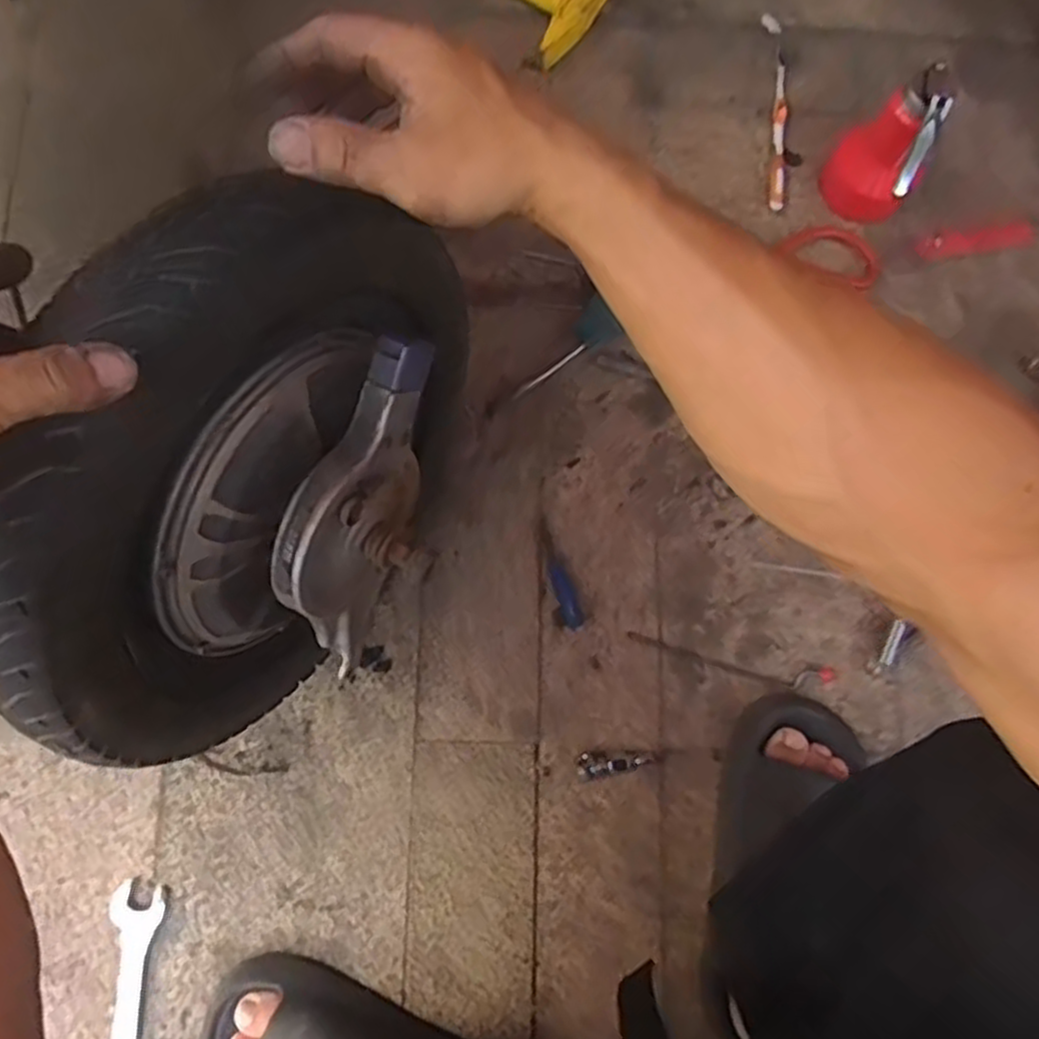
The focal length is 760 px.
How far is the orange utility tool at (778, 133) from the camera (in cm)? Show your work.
Edges: (780, 54), (776, 213)
True size across the view ≈ 14.8 cm
Size in pixels = sqrt((780 - 776)^2 + (213 - 54)^2) = 159 px
Distance from the camera = focal length * true size / size in pixels = 760 * 14.8 / 159 = 70.7 cm
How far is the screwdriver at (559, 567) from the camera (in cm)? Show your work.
Edges: (541, 516), (574, 631)
True size across the view ≈ 10.1 cm
Size in pixels = sqrt((574 - 541)^2 + (631 - 516)^2) = 120 px
Distance from the camera = focal length * true size / size in pixels = 760 * 10.1 / 120 = 64.0 cm
